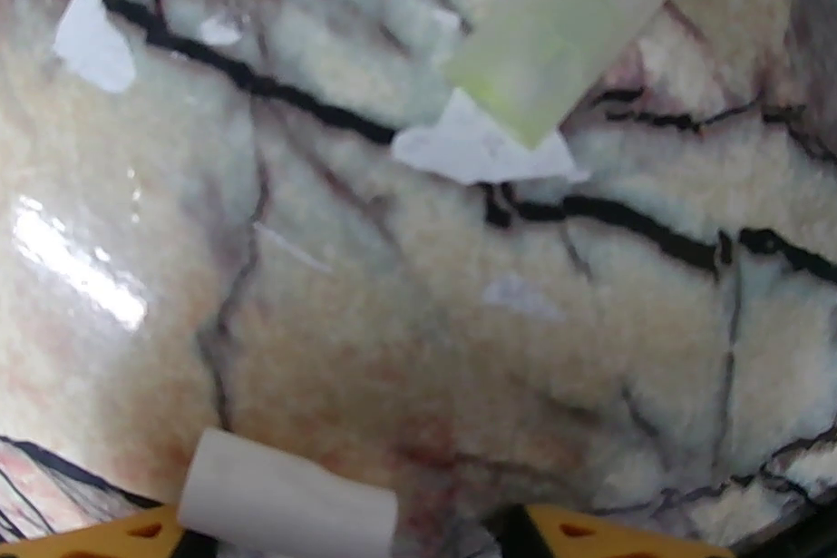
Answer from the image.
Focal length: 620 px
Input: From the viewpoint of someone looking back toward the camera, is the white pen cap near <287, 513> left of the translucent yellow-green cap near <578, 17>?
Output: no
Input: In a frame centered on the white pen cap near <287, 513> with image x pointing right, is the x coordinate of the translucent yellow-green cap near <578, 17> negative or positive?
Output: positive
